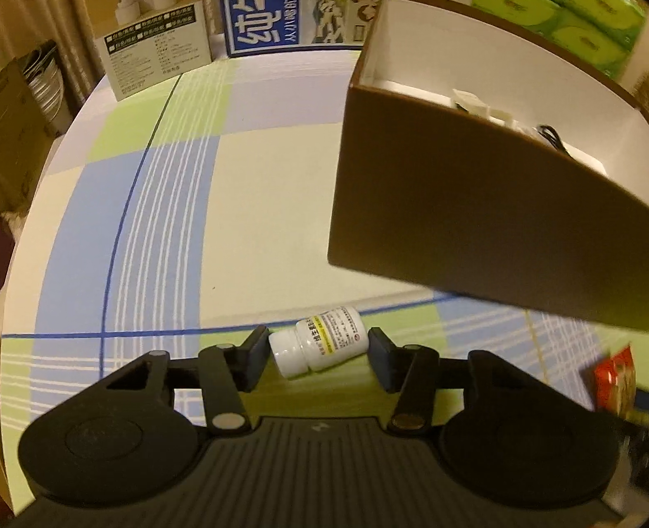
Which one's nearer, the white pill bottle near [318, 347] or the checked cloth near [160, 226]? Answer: white pill bottle
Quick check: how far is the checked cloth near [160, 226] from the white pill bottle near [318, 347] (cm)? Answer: 14
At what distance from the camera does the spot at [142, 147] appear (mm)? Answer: 232
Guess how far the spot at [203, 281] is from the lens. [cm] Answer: 18
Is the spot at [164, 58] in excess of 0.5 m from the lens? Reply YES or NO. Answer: NO
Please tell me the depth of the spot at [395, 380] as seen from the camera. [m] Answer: 0.10
